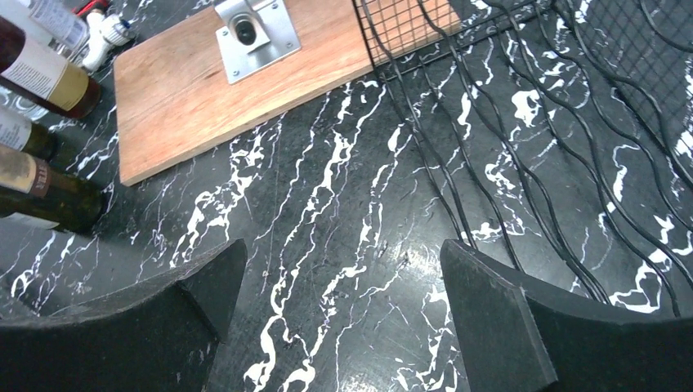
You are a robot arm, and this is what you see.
- Which side of the fingers is the wooden board at (184, 110) on, and how far over (cm)?
= left 19.9
- In the direction the gripper is pointing, how far off is the wooden board at (184, 110) (cm)?
= 29.3
